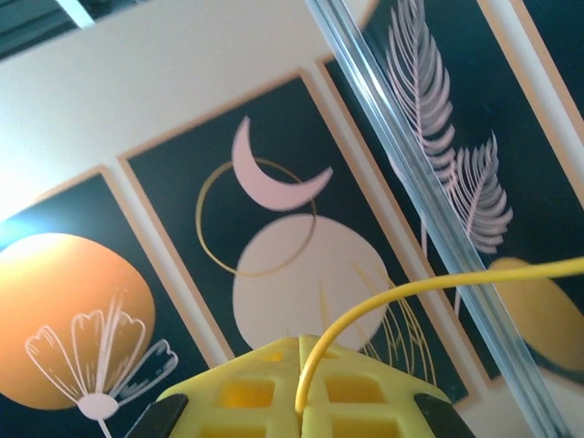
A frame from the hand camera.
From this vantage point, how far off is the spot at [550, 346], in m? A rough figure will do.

~0.52 m.

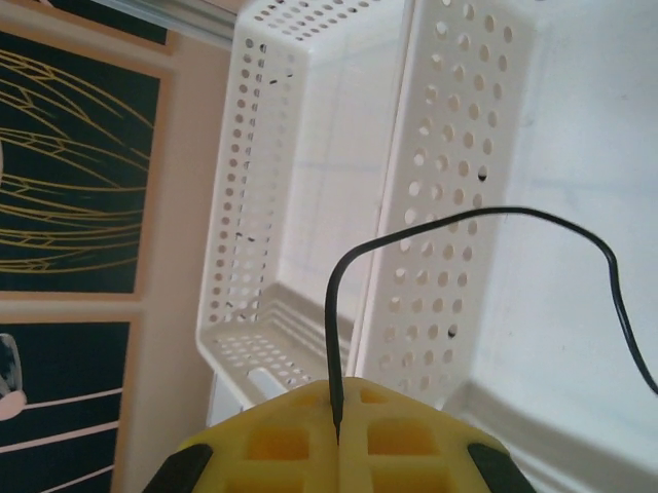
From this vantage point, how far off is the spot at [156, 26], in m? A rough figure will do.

~0.54 m.

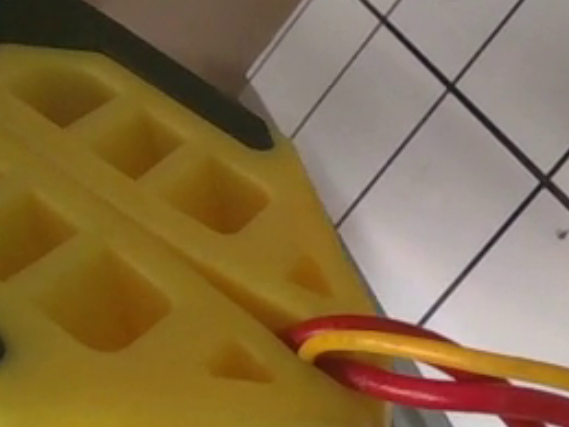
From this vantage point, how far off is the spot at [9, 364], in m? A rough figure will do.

~0.08 m.

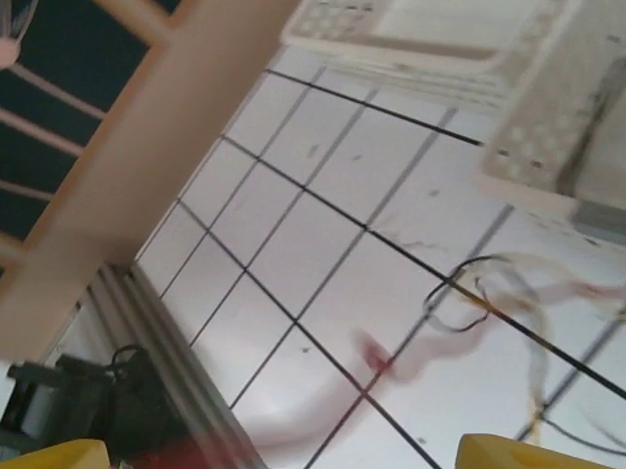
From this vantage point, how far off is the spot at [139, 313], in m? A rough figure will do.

~0.61 m.

